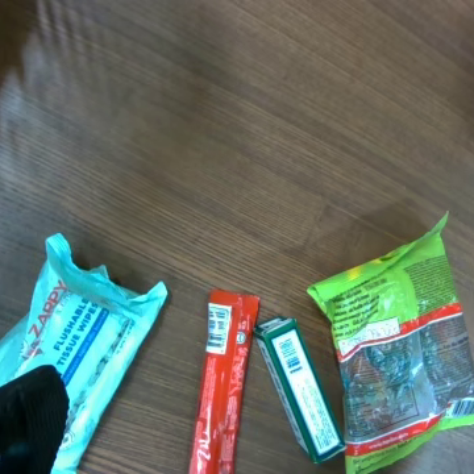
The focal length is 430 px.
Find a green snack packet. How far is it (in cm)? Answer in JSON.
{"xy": [389, 303], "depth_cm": 30.3}
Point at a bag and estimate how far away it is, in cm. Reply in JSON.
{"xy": [82, 331], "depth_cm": 24.1}
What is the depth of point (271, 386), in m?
0.31
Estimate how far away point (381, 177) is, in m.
0.36
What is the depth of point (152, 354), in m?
0.28
